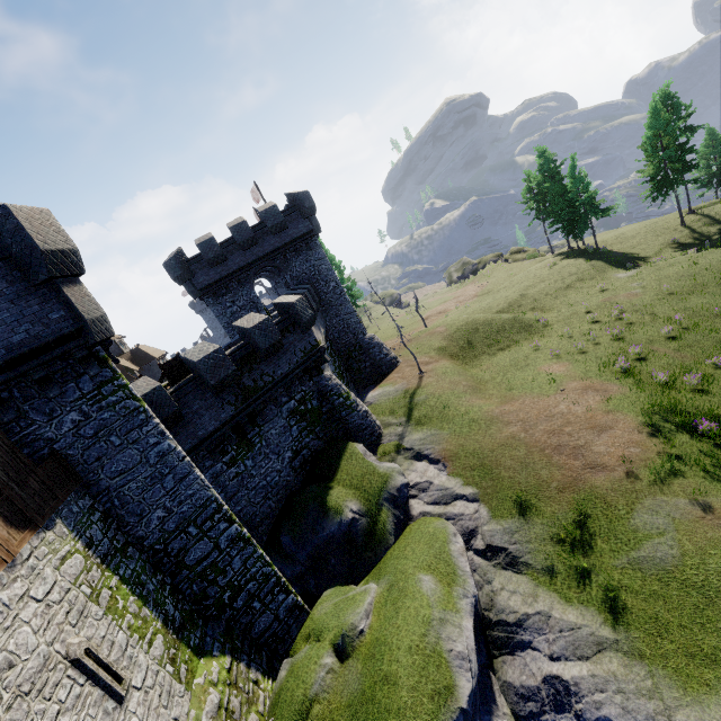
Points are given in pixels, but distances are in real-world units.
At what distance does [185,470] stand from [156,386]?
4860mm

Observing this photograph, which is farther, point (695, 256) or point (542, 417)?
point (695, 256)

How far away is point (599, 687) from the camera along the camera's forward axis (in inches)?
356

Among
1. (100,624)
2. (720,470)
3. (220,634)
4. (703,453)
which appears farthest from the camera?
(703,453)

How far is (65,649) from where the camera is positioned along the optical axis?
271 inches

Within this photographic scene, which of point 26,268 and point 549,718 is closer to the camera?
point 26,268

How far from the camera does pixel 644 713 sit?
322 inches

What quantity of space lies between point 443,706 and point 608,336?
75.0ft

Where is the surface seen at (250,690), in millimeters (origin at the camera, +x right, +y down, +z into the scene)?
(-3214, 9641, 10547)

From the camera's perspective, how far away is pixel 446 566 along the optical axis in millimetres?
12656

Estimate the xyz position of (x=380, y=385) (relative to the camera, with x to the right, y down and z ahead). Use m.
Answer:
(1.55, 1.99, 28.31)

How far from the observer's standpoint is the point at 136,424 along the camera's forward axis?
10.7 metres

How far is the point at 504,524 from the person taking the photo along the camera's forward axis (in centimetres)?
1440

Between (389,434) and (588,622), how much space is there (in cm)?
1303

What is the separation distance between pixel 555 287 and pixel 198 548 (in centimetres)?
3566

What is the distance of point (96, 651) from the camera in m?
7.31

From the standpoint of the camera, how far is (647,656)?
893 cm

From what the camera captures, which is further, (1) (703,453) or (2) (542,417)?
(2) (542,417)

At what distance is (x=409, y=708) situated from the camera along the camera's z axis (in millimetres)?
8219

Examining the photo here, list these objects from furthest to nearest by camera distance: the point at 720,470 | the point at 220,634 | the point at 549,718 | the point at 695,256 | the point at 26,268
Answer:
the point at 695,256 > the point at 720,470 > the point at 220,634 > the point at 549,718 > the point at 26,268

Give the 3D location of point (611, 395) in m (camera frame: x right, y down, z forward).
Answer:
(11.49, 1.63, 16.53)

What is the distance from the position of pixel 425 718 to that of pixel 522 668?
459 centimetres

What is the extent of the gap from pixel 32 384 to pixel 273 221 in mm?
20451
